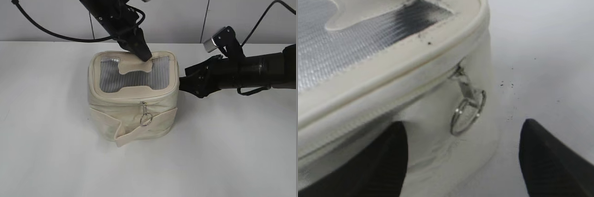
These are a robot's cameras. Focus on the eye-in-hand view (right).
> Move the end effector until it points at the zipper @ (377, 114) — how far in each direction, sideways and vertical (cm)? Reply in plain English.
Getting the TCP in line with the zipper @ (377, 114) takes 3.4 centimeters to the left and 2.2 centimeters up.
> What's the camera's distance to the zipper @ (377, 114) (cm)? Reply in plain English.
The distance from the camera to the zipper @ (377, 114) is 10.2 centimeters.
